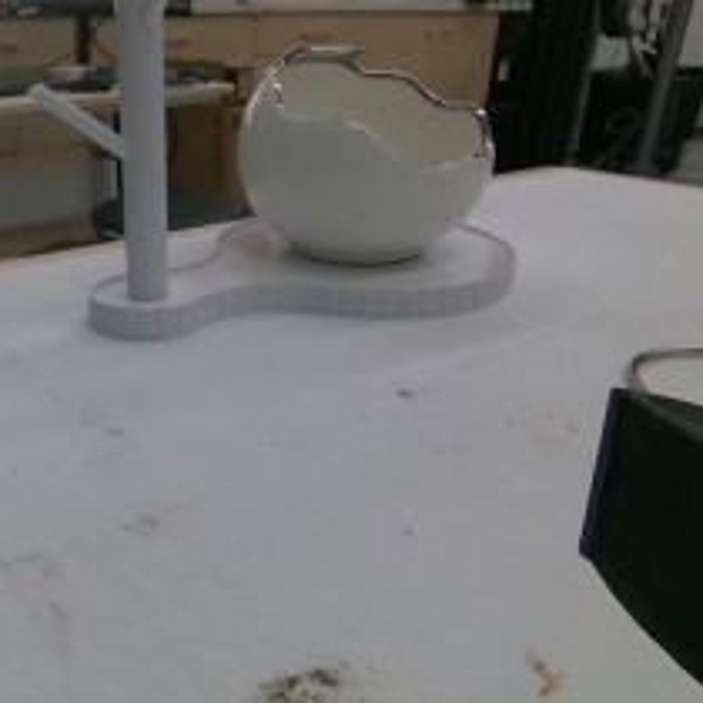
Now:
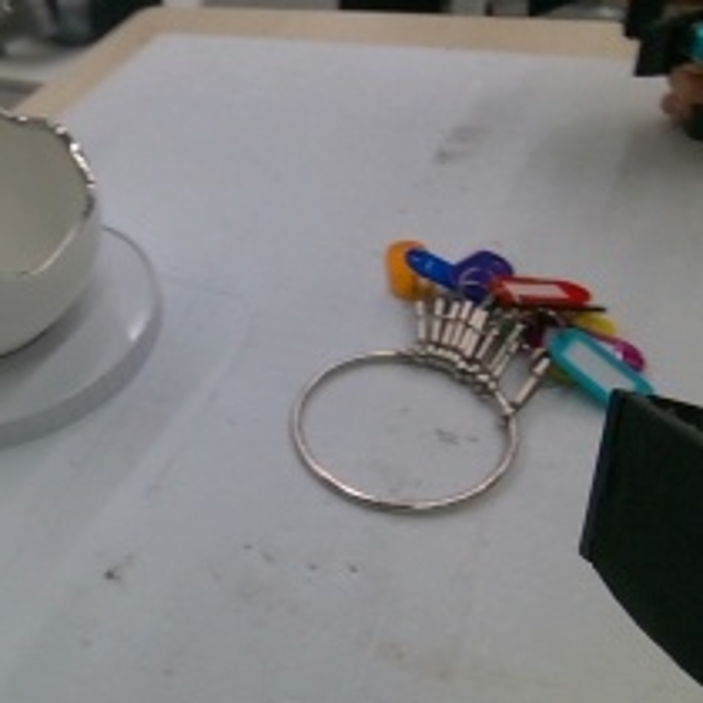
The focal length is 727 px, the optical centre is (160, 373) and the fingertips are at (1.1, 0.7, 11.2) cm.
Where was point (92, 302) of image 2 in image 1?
[447, 257]
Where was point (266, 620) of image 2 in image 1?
[554, 457]
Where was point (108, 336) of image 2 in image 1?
[456, 274]
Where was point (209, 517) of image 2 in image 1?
[515, 391]
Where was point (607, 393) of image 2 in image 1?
out of view
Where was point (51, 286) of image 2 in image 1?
[431, 189]
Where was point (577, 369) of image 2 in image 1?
out of view
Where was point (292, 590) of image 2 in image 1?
[592, 449]
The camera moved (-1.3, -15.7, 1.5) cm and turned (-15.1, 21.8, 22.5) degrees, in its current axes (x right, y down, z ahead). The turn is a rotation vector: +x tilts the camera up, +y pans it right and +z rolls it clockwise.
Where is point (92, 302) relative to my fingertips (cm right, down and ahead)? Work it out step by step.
Same point in image 1: (447, 257)
Lens distortion: small
Corrected for the turn = (447, 257) rotated by (15.1, -21.8, -22.5) degrees = (69, 10)
Disparity in y = 10 - 302 = -292 px
Pixels from centre = 10 - 373 = -363 px
Depth = (focal length * move down - pixels from centre * move ahead) / disparity = (727 * (-15.7) - (-363) * 1.5) / (-292) = (-11413.9 - (-544.5)) / (-292) = -10869.4 / (-292) = 37.2 cm
Right of the camera = (x - centre x) * depth / focal length = (92 - 160) * 37.2 / 727 = -3.5 cm
Down from the camera = (y - centre y) * depth / focal length = (302 - 373) * 37.2 / 727 = -3.6 cm
Offset = (right, down, depth) - fingertips = (-3.5, -3.6, 37.2) - (1.1, 0.7, 11.2) = (-4.6, -4.3, 26.0) cm
Would closing now pinch that exact spot? no
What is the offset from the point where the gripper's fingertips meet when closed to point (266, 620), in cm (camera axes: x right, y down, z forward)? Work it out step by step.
Same point in image 1: (554, 457)
Lens distortion: small
Corrected for the turn = (554, 457) rotated by (15.1, -21.8, -22.5) degrees = (221, 176)
Disparity in y = 176 - 620 = -444 px
Pixels from centre = 176 - 373 = -197 px
Depth = (focal length * move down - pixels from centre * move ahead) / disparity = (727 * (-15.7) - (-197) * 1.5) / (-444) = (-11413.9 - (-295.5)) / (-444) = -11118.4 / (-444) = 25.0 cm
Right of the camera = (x - centre x) * depth / focal length = (266 - 160) * 25.0 / 727 = 3.6 cm
Down from the camera = (y - centre y) * depth / focal length = (620 - 373) * 25.0 / 727 = 8.5 cm
Offset = (right, down, depth) - fingertips = (3.6, 8.5, 25.0) - (1.1, 0.7, 11.2) = (2.5, 7.8, 13.8) cm
Would closing now pinch that exact spot? no
